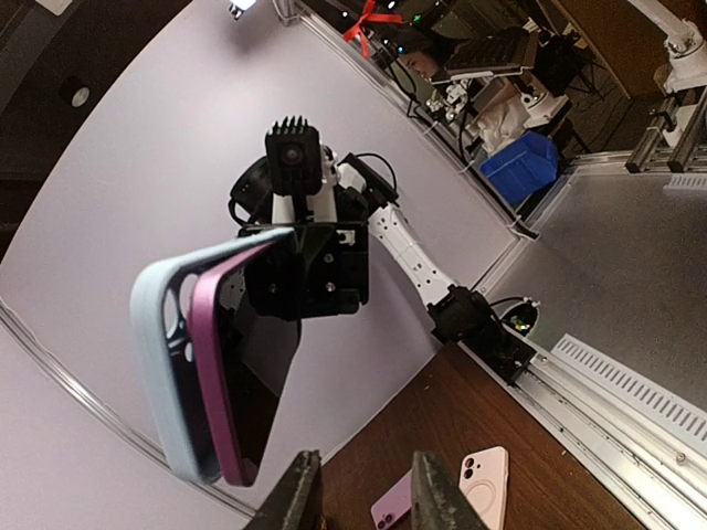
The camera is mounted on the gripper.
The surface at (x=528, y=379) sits 51.9 centimeters from the camera.
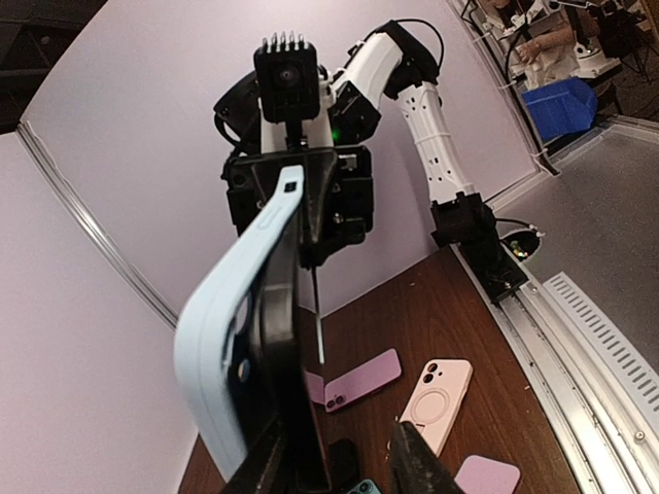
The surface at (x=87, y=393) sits 56.1 centimeters from the camera.
